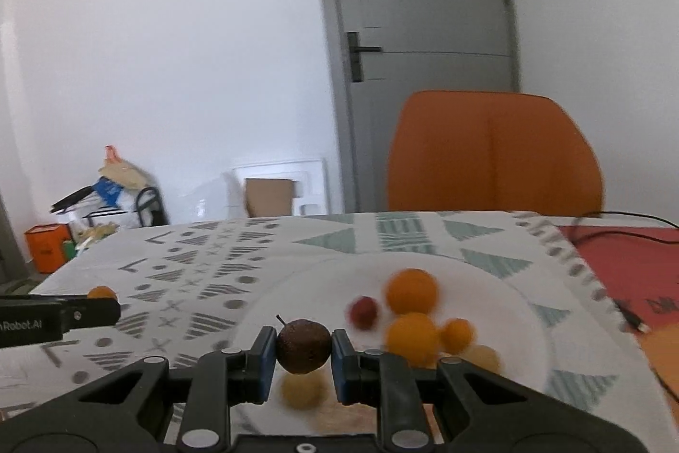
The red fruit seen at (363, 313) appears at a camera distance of 265 mm.
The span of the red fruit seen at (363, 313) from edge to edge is 22 mm.
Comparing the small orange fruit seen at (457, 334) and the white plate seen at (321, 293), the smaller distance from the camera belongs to the small orange fruit.
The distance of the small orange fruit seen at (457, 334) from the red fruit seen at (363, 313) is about 73 mm.
